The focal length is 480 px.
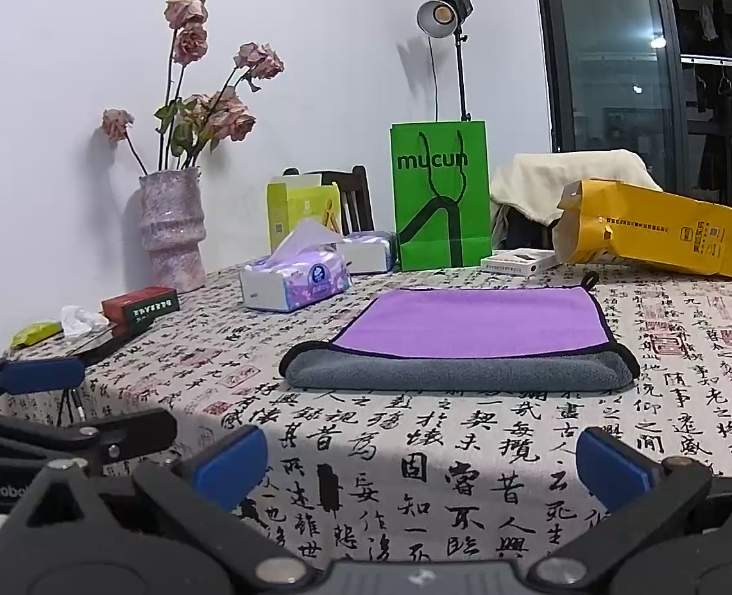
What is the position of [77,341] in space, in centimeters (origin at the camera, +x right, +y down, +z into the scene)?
(-44.2, 6.0, 62.9)

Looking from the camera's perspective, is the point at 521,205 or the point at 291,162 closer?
the point at 291,162

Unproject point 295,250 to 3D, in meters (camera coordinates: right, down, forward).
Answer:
(-0.103, -0.069, 0.689)

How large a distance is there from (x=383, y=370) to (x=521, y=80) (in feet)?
6.827

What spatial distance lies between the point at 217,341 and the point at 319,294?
0.182 m

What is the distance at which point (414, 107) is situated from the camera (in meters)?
2.091

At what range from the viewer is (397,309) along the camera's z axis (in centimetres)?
60.1

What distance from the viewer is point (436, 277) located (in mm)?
803

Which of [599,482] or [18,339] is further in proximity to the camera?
[18,339]

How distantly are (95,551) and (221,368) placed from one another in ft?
1.426

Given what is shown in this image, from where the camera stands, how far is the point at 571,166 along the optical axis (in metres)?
1.535

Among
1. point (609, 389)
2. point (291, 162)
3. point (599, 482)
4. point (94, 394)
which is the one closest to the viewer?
point (599, 482)

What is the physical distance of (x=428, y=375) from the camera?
373mm

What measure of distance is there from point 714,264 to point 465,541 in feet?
2.050

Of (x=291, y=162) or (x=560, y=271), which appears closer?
(x=560, y=271)

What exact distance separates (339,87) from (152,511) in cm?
168.4

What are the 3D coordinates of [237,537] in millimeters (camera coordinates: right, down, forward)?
(-20, 35, 63)

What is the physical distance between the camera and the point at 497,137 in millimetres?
2110

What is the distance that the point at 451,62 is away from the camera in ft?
6.652

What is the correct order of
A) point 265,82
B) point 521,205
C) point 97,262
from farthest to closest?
1. point 521,205
2. point 265,82
3. point 97,262

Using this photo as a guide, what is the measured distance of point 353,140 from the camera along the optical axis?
1668 millimetres

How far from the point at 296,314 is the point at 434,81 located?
180.7cm

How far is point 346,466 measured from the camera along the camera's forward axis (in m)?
0.309
